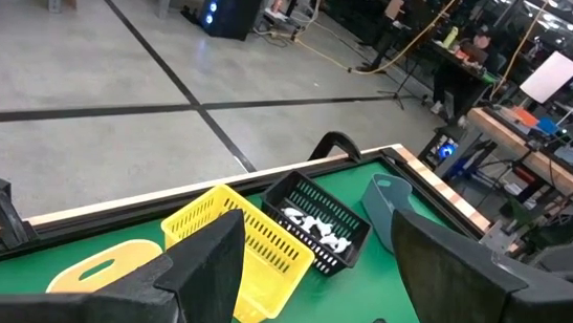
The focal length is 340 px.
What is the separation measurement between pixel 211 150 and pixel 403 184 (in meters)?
1.454

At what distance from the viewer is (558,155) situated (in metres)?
1.822

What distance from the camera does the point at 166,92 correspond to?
2.214 m

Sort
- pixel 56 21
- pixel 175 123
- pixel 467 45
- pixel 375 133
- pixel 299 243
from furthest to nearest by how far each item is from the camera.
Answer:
pixel 467 45, pixel 375 133, pixel 56 21, pixel 175 123, pixel 299 243

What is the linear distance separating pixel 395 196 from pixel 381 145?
2499 millimetres

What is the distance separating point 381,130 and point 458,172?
2.861 feet

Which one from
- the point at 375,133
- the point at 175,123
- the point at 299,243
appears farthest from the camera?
the point at 375,133

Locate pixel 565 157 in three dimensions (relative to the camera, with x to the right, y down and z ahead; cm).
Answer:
(152.2, -2.0, 182.9)

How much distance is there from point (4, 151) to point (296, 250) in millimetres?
1496

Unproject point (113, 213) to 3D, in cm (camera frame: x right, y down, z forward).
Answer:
(-19.8, 5.9, 38.6)

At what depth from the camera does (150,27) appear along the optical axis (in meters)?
2.848

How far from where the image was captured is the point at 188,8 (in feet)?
10.948

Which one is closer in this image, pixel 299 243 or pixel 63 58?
pixel 299 243

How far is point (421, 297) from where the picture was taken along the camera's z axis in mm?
86

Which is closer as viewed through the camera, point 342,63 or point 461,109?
point 461,109

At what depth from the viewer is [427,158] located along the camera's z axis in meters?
2.807

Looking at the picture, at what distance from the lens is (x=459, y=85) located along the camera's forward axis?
4125mm

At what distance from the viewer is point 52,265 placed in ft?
1.080

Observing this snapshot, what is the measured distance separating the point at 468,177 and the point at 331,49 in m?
2.820

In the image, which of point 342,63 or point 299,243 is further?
point 342,63

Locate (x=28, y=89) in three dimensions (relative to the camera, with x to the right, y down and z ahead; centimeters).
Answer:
(-129.2, -35.9, 168.9)

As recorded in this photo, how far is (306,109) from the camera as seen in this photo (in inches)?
116.52

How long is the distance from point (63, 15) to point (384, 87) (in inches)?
144.70
